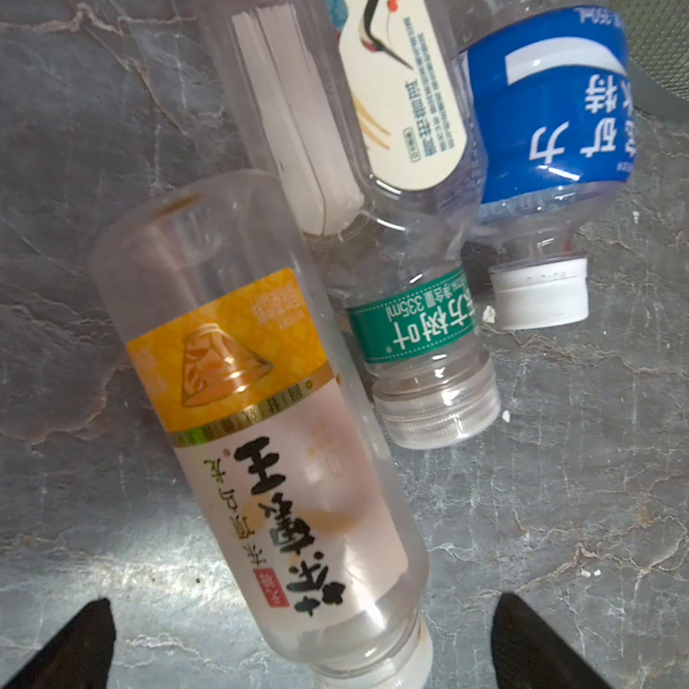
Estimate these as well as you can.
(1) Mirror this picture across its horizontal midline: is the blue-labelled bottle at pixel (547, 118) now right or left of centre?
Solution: right
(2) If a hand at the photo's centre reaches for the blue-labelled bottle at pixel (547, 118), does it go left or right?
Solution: right
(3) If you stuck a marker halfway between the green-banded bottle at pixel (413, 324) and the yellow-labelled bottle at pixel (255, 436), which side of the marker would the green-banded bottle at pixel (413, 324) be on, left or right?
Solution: right
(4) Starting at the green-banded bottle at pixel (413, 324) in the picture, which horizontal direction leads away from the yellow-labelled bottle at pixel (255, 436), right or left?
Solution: right
